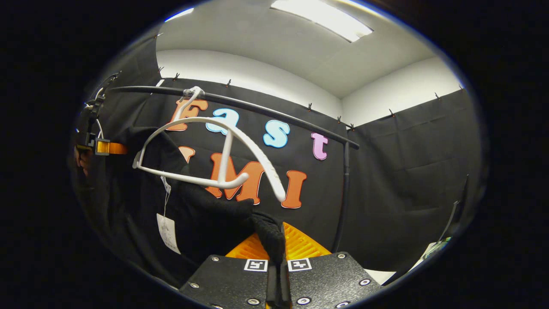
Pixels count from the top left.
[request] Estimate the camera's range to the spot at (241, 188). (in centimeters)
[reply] 82.2 centimeters.
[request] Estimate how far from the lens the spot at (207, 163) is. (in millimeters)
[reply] 801 millimeters.
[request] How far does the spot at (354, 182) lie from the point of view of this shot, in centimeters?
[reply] 107.9 centimeters.
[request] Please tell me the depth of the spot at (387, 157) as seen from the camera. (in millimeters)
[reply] 839 millimeters.
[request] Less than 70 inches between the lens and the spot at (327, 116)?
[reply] Yes.
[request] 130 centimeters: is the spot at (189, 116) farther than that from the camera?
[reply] No.
